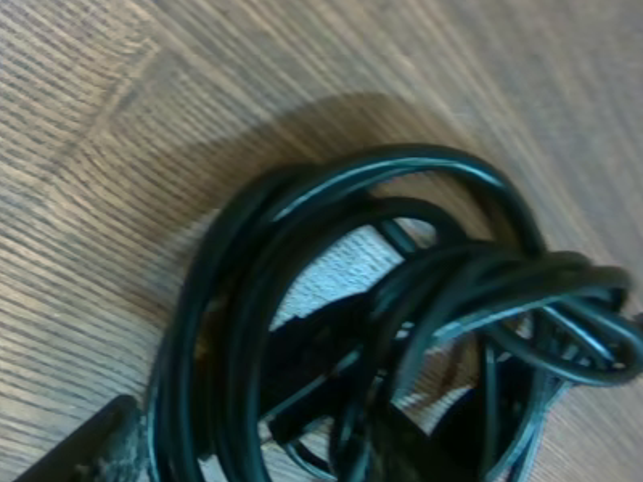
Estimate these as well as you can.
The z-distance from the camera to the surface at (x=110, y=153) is 10.5 cm.
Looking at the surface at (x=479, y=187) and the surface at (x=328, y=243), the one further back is the surface at (x=479, y=187).
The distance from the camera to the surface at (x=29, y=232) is 10.4 cm.
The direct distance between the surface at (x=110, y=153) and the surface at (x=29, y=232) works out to 2.4 cm.
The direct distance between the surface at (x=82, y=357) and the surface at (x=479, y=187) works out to 11.5 cm.
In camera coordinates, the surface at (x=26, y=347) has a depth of 11.5 cm.
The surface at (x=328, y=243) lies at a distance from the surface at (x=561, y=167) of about 9.0 cm.
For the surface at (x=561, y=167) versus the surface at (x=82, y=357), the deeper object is the surface at (x=561, y=167).
